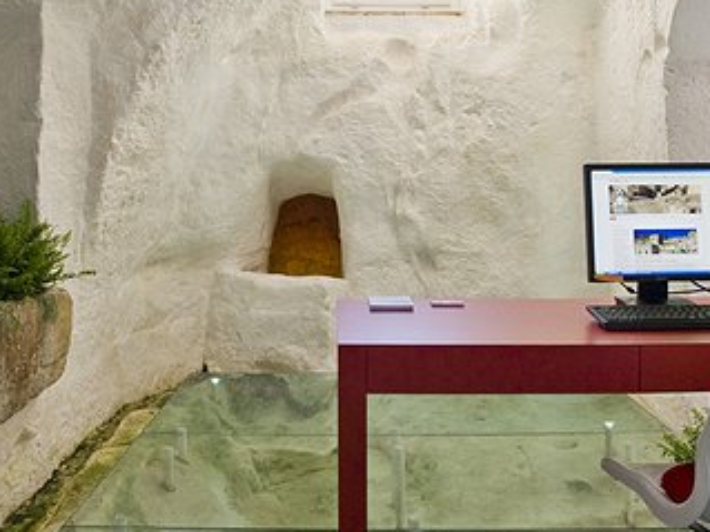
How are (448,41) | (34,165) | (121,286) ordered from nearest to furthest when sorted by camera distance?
(34,165), (121,286), (448,41)

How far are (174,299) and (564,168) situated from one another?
117 inches

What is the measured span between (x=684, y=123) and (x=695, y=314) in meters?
2.47

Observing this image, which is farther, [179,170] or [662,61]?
[179,170]

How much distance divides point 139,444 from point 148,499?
755 mm

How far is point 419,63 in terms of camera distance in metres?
6.06

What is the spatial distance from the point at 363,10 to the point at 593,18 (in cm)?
171

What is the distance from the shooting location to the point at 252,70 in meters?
6.00

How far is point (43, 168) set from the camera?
13.5 ft

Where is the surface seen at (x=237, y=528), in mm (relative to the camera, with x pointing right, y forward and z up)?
(-460, 3283, -1007)

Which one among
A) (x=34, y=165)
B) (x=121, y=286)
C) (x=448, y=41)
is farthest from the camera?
(x=448, y=41)

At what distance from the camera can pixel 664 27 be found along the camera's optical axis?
4466 mm

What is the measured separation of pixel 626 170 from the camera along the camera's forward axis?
8.89ft

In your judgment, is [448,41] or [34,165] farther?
[448,41]

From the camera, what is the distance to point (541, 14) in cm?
582

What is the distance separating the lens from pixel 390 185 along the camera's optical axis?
20.1 feet

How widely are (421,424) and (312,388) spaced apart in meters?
1.00

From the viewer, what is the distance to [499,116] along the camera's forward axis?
235 inches

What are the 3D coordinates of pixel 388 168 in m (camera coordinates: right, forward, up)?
(0.25, 6.11, 0.74)

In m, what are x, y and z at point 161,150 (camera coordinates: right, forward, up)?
(-1.22, 5.12, 0.74)

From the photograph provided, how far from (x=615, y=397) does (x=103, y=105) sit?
3.61 m

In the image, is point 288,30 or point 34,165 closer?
point 34,165

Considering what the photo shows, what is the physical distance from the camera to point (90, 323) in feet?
15.5
